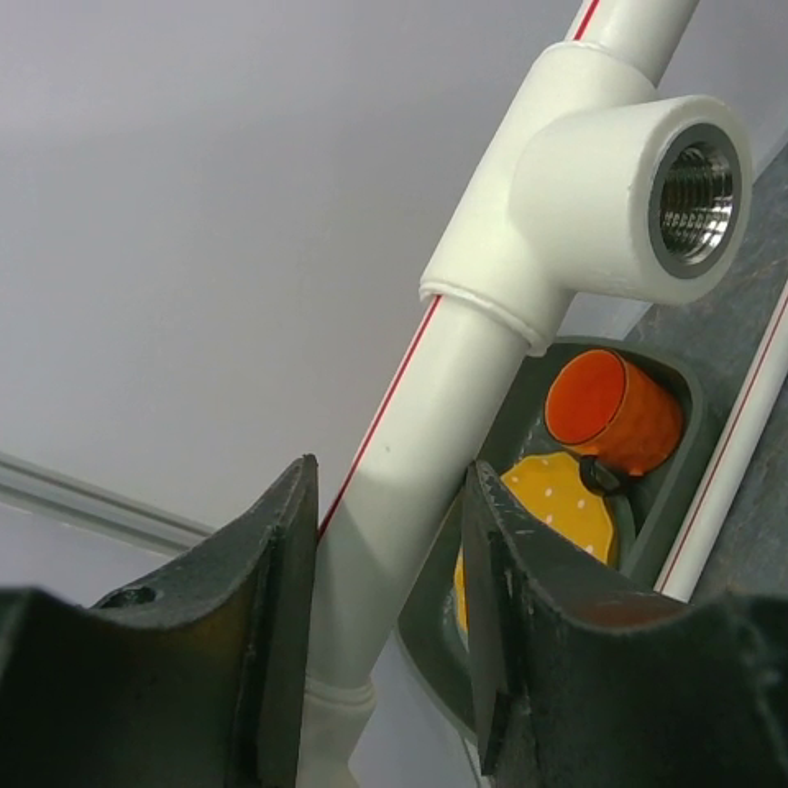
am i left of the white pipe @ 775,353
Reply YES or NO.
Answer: YES
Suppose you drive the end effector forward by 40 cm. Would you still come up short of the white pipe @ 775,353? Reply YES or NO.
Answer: NO
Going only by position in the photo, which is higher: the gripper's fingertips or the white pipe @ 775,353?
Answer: the white pipe @ 775,353
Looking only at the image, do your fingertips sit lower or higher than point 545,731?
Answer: higher
